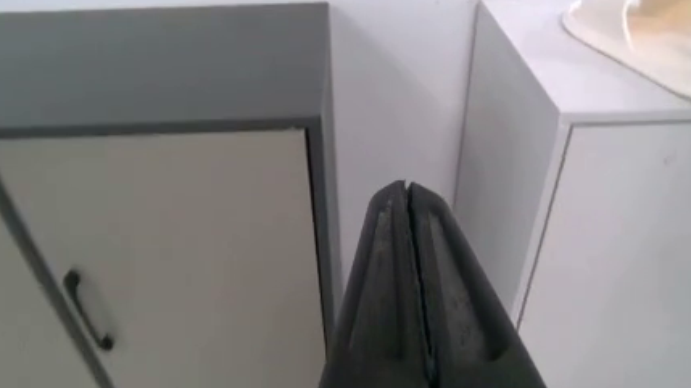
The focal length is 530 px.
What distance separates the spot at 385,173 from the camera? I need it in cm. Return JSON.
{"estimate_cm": 73.4}
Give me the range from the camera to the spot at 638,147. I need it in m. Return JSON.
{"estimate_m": 0.386}
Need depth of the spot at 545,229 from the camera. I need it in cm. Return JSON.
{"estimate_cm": 43.4}
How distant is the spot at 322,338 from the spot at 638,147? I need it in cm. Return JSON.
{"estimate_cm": 32.1}
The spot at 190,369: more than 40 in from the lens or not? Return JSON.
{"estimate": false}
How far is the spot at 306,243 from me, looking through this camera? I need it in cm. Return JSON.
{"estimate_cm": 43.8}
